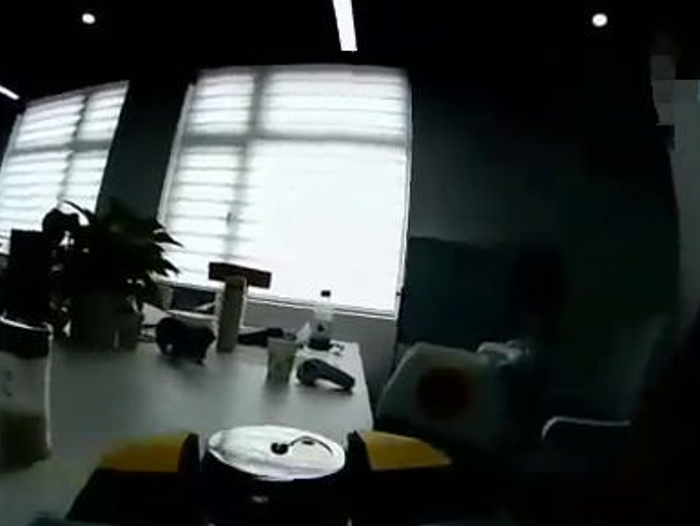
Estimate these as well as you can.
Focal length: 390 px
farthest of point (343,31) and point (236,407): Point (343,31)
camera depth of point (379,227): 242 cm
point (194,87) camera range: 265 cm
